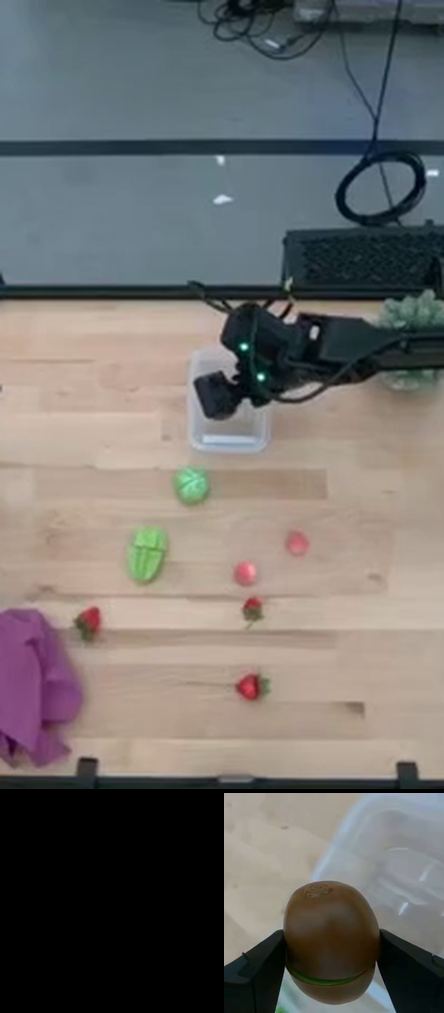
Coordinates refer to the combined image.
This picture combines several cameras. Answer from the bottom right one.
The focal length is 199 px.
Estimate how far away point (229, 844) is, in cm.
27.0
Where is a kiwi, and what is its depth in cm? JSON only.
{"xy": [331, 948], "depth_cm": 8.0}
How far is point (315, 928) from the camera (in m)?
0.081
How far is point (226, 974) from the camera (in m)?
0.060
